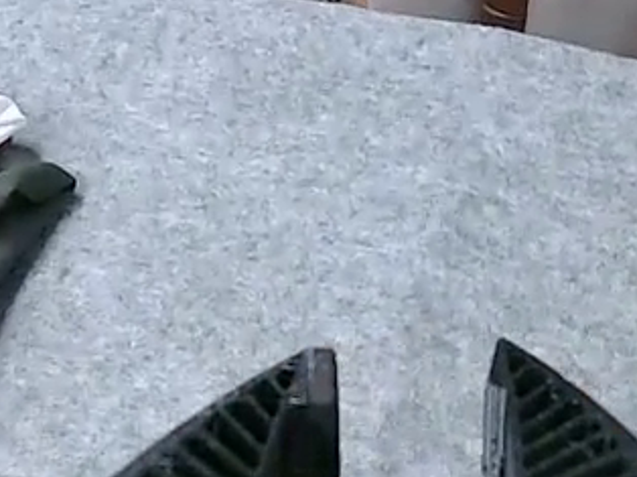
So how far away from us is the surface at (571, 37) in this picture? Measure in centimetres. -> 76.3 centimetres
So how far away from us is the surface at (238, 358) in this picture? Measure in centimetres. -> 39.7 centimetres
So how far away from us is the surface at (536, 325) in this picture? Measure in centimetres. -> 38.3 centimetres
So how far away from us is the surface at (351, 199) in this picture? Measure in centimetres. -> 42.9 centimetres
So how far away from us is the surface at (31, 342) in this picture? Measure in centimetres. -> 41.7 centimetres
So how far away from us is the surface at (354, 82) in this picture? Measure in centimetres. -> 46.5 centimetres
